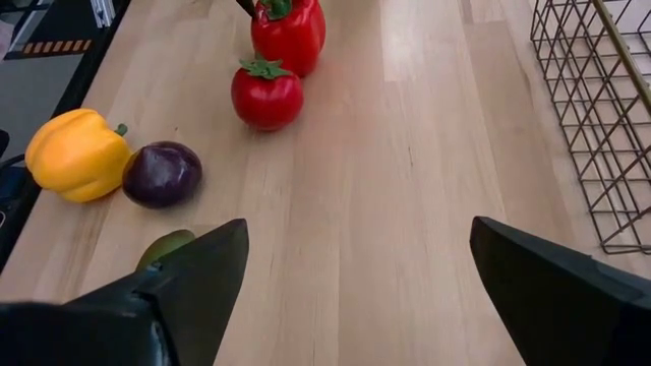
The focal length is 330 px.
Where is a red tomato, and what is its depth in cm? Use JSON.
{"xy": [265, 86], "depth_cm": 30.5}
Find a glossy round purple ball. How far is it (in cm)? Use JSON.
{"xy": [161, 176], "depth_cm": 29.1}
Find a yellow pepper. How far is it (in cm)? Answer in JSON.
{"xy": [77, 154], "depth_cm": 29.3}
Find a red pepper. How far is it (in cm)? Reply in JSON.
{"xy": [288, 24], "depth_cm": 32.1}
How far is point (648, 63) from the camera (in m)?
0.335
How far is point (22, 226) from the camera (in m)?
0.340
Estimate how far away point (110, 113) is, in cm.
40.1
